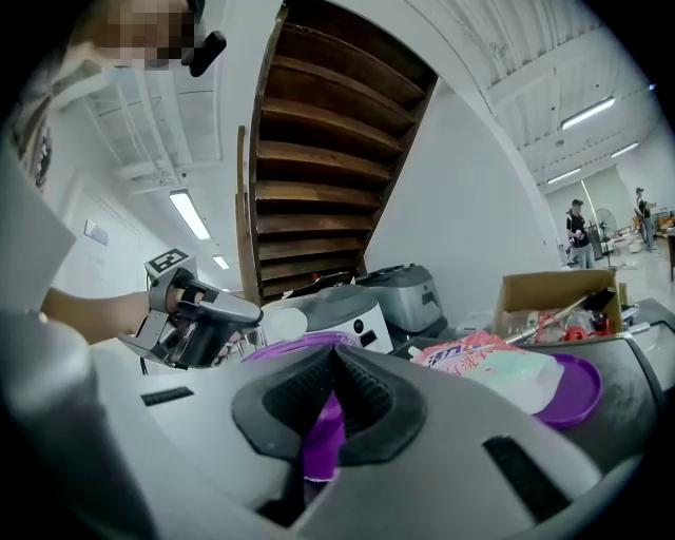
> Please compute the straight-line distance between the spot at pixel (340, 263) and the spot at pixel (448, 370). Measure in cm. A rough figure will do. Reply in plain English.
Close to 177 cm.
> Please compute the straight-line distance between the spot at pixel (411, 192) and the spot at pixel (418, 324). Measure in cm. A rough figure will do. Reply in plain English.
Close to 108 cm.
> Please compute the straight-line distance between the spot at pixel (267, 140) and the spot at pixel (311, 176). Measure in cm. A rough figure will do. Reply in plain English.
Close to 41 cm.
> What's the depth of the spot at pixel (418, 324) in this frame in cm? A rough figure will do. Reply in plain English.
Approximately 92 cm.
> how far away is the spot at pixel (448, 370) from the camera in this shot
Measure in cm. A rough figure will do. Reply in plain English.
I'd estimate 21 cm.
